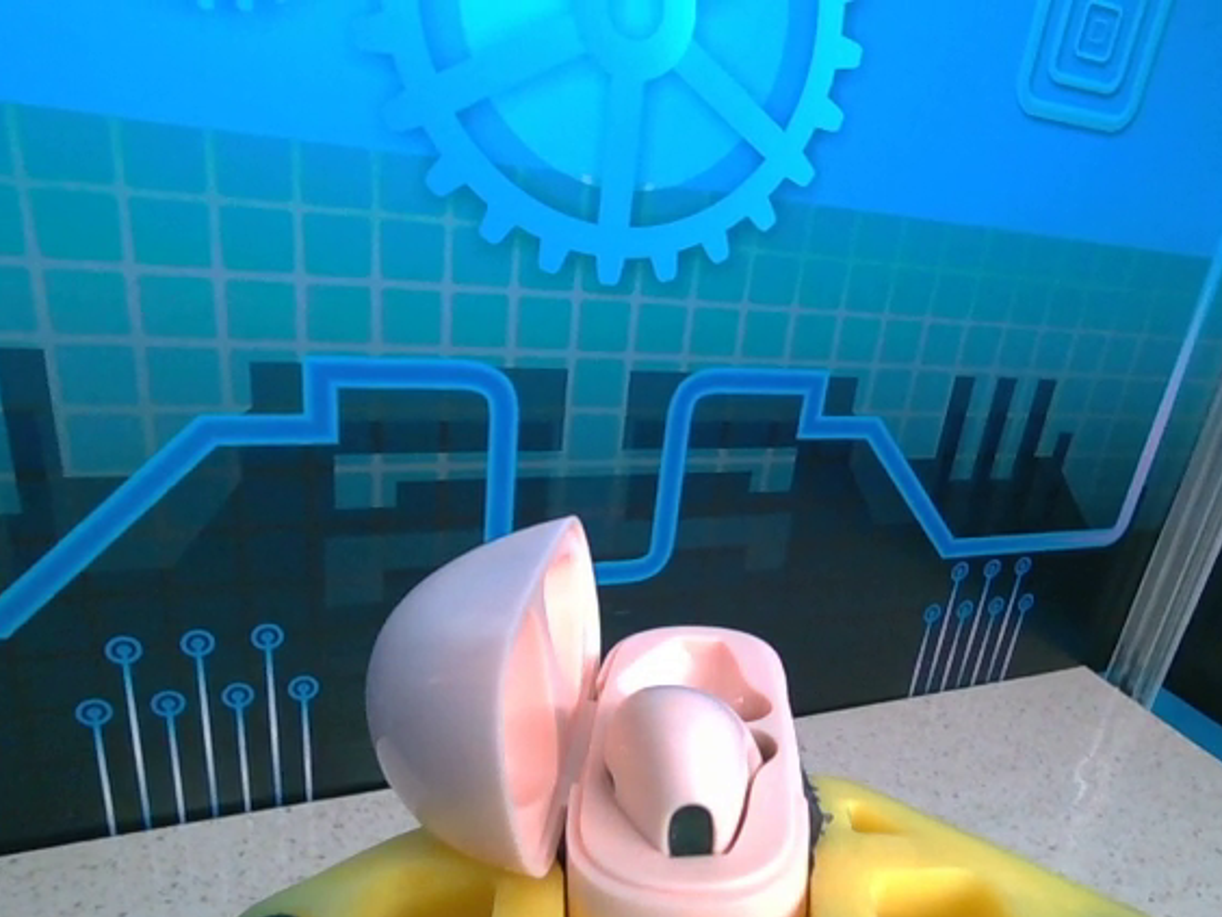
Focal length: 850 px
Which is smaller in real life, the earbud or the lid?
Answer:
The earbud
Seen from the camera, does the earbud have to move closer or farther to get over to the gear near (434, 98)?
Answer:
Farther
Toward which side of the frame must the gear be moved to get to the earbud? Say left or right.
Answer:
Right
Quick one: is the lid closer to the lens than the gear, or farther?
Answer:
Closer
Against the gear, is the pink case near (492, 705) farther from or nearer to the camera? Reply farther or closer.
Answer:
Closer
